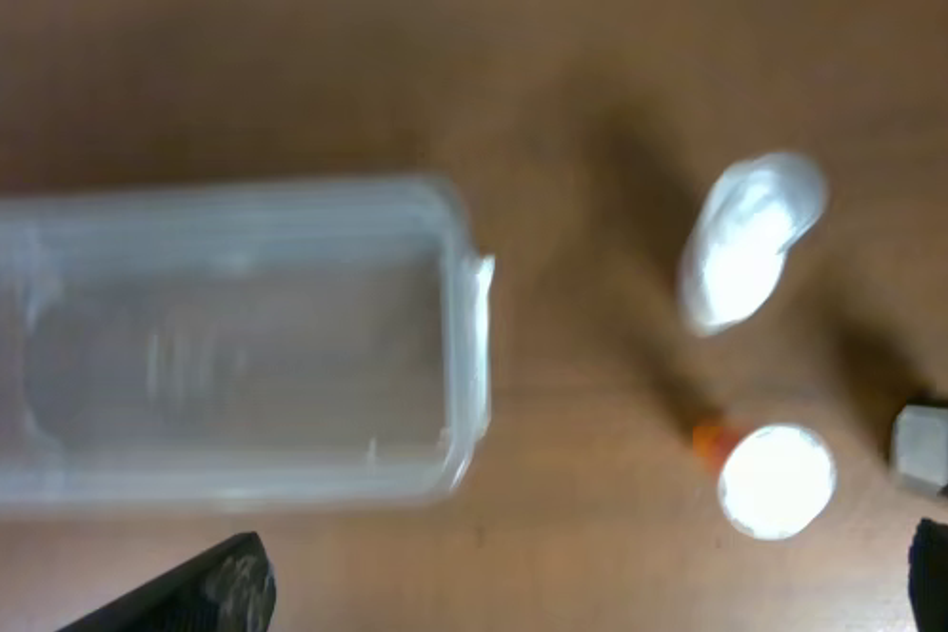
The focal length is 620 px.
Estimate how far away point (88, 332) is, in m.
0.376
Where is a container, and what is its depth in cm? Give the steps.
Pixel: (225, 332)
Edge pixels: (223, 187), (229, 502)
Apparent span = sqrt((229 - 223)**2 + (502 - 187)**2) = 315 px
Actual span ~ 19.1 cm
Distance = focal length * actual span / apparent span = 620 * 19.1 / 315 = 37.6 cm
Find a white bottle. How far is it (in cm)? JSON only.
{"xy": [764, 208], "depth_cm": 21.4}
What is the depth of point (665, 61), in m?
0.359
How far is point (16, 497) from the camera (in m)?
0.375
